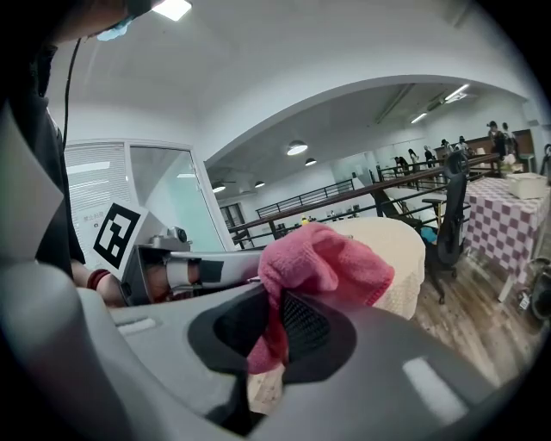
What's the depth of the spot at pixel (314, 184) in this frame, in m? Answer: 6.456 m
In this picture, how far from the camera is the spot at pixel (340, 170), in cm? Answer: 595.9 cm
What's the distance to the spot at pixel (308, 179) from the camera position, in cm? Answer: 645.8 cm
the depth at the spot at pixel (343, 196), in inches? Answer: 49.5 in
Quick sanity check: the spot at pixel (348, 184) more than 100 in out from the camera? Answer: yep
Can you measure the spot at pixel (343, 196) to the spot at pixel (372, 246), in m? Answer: 0.813 m
